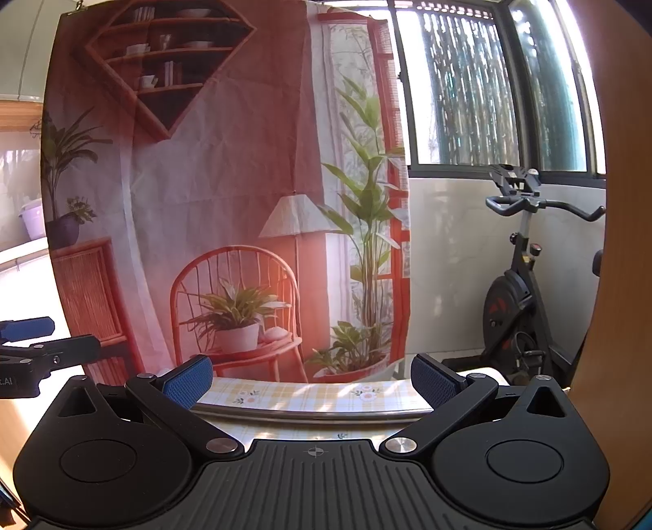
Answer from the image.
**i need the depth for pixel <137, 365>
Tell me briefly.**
Somewhere near 30.8 in.

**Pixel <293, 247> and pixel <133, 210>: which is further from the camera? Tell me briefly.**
That's pixel <293, 247>.

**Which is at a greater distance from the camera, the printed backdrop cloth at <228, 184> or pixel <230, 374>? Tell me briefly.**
My answer is pixel <230, 374>.

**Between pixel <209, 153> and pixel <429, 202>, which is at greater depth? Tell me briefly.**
Looks like pixel <429, 202>.

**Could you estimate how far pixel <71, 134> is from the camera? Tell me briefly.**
Pixel <71, 134> sits about 21.6 in away.

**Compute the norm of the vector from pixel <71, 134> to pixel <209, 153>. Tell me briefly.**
Roughly 16.6 in.

